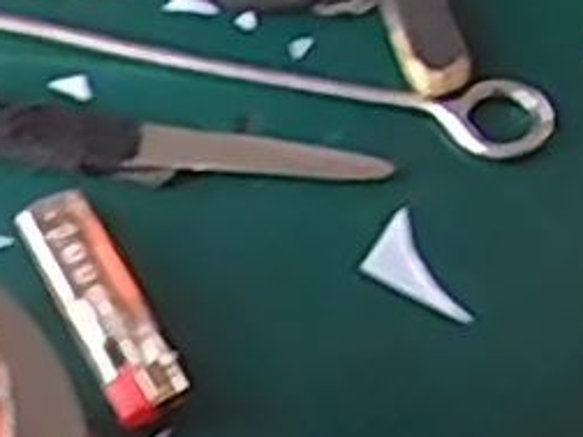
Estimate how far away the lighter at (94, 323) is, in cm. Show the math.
Opposite edges: (45, 197), (163, 419)
Physical size ≈ 8.1 cm
Size in the image = √((163 - 45)² + (419 - 197)²) = 251 px
Focal length ≈ 1430 px
Depth = focal length · physical size / size in the image = 1430 · 8.1 / 251 = 46.1 cm
